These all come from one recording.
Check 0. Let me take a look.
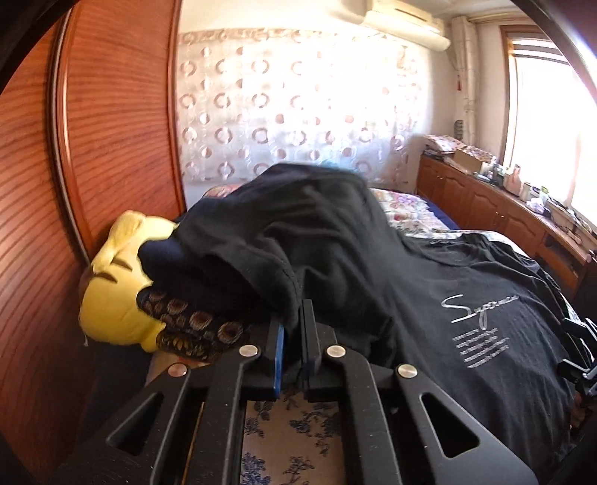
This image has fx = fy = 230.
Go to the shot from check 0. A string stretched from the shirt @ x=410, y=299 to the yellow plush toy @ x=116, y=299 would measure 49.9 centimetres.
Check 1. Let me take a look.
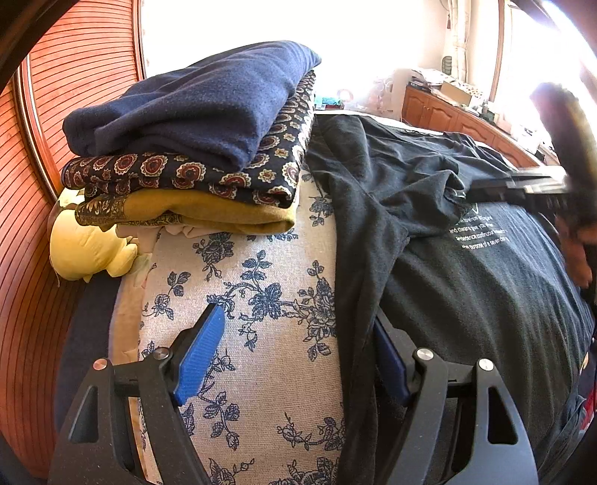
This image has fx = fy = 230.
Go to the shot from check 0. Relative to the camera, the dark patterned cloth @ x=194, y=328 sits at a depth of 13.9 centimetres.
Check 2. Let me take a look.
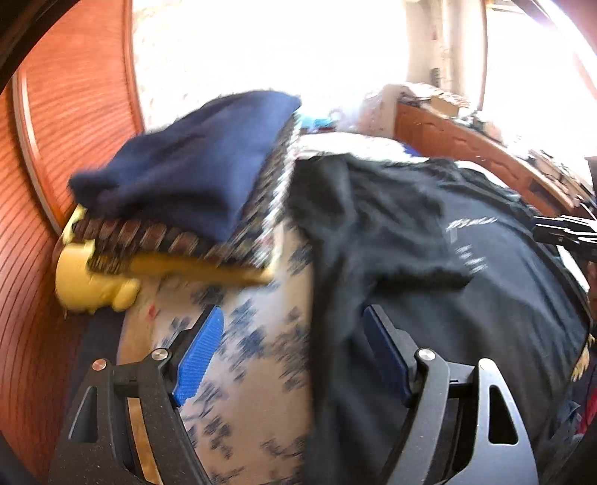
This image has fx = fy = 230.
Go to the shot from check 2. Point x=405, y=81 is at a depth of 162.5 centimetres.
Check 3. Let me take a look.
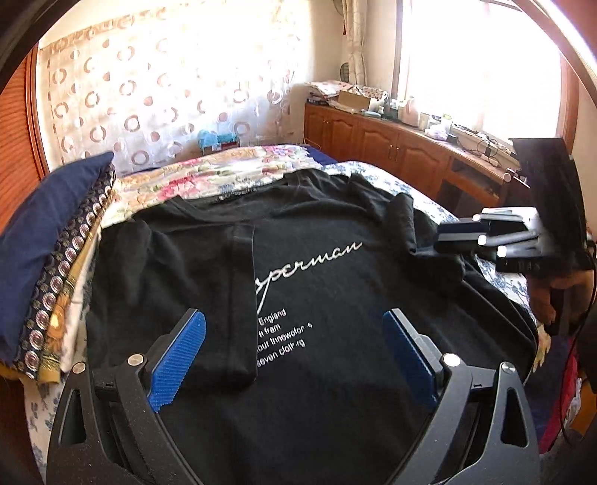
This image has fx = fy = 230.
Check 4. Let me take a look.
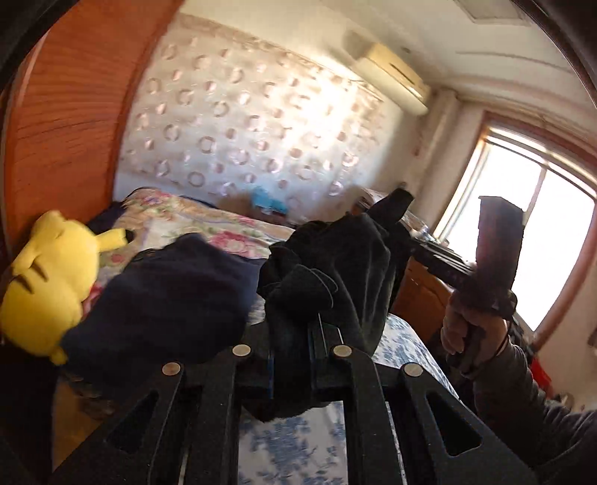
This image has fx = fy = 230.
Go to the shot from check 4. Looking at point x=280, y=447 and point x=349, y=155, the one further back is point x=349, y=155.
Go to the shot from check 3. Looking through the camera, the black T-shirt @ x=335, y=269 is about 23.1 centimetres away.
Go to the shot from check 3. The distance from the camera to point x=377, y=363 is 15.3 centimetres.
